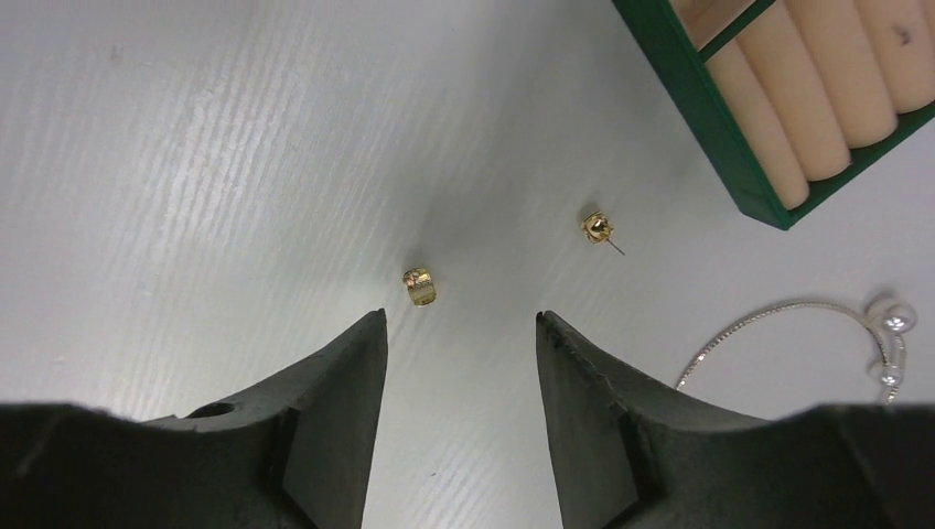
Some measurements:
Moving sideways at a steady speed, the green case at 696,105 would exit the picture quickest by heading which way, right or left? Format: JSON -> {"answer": "right"}
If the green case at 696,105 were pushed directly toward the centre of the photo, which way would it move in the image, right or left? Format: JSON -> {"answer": "left"}
